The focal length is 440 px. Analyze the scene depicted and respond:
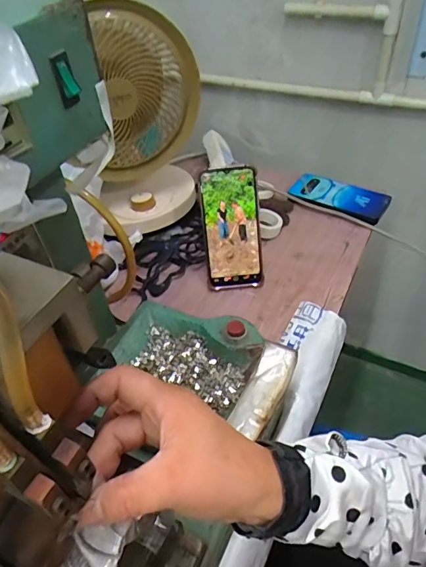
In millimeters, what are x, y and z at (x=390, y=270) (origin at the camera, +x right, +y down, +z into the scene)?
(424, -31, 1044)

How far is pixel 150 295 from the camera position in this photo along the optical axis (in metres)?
0.629

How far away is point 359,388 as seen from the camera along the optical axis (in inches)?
57.02

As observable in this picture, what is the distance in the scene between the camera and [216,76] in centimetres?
101.2

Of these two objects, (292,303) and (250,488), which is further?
(292,303)

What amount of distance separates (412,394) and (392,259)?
1.959 ft

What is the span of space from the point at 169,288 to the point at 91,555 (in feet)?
1.379

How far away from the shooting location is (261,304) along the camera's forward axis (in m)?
0.606

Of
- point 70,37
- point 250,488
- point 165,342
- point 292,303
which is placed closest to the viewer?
point 250,488

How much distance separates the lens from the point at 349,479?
10.15 inches

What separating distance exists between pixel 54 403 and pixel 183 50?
506mm

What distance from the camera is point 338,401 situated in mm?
1468

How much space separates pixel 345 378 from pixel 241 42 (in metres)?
1.053

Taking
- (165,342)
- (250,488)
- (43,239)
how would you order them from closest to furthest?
(250,488) < (43,239) < (165,342)

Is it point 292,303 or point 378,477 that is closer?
point 378,477

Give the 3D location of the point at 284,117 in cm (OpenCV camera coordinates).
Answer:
(16.6, -38.5, 101.4)

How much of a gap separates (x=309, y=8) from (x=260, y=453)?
2.641ft

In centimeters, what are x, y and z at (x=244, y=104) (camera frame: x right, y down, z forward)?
(7.3, -41.8, 102.0)

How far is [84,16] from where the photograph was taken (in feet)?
0.868

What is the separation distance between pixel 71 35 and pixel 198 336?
314mm

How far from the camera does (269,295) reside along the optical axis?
2.014 ft

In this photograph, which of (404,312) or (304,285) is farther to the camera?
(404,312)

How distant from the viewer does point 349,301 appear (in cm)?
117.6
